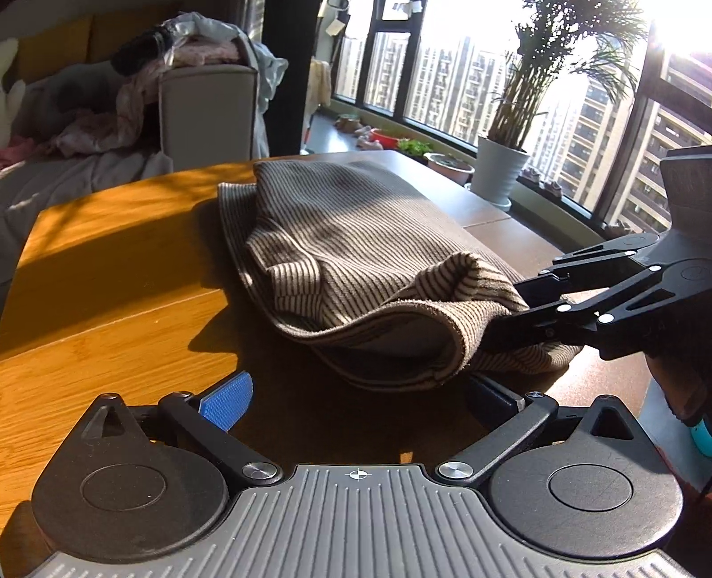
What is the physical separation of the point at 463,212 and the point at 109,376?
1.331ft

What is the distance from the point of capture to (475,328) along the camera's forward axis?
0.139m

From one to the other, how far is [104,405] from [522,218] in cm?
211.6

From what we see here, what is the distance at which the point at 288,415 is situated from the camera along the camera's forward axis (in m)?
0.160

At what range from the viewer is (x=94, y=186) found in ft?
1.843

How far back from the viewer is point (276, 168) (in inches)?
11.17

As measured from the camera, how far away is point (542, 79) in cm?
133.0

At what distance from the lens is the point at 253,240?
0.232 metres

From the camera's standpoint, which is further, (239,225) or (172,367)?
(239,225)

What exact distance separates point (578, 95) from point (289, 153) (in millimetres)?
1742

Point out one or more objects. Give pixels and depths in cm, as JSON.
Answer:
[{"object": "striped brown-and-cream knit garment", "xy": [356, 249], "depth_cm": 22.9}, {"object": "wooden table", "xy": [111, 275], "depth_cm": 21.5}, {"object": "potted plant", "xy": [503, 174], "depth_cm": 166.8}]

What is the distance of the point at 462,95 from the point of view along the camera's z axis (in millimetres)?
2164

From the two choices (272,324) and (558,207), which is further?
(558,207)

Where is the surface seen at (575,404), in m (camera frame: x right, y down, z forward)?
(0.153, 0.078, 0.188)

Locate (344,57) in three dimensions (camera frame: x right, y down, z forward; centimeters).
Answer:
(-13.8, -273.0, 314.8)

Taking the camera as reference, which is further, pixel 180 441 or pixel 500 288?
pixel 500 288

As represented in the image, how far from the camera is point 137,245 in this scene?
0.249 metres

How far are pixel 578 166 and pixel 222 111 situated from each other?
1.965m
